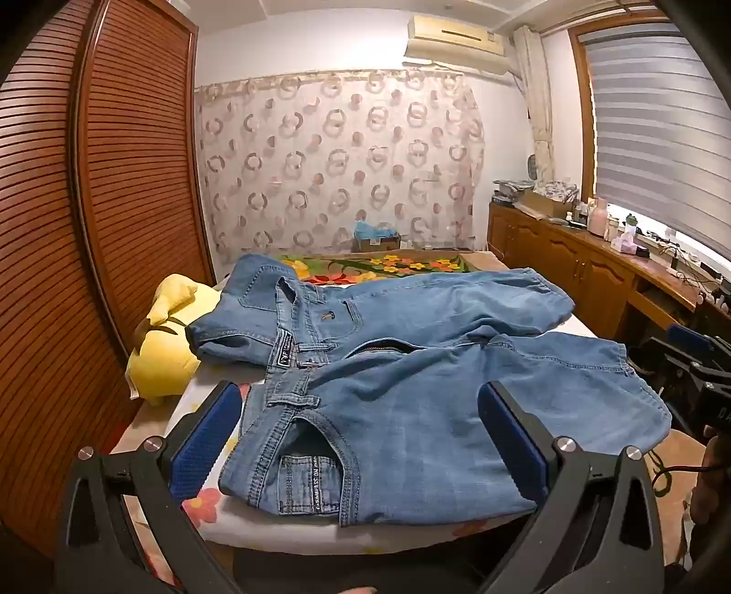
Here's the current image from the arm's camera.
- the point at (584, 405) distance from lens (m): 0.25
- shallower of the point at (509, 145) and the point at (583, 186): point at (583, 186)
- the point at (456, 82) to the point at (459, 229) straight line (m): 1.20
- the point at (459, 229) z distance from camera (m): 2.06
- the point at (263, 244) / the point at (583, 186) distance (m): 2.37
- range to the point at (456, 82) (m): 1.54
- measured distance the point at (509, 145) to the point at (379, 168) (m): 1.11
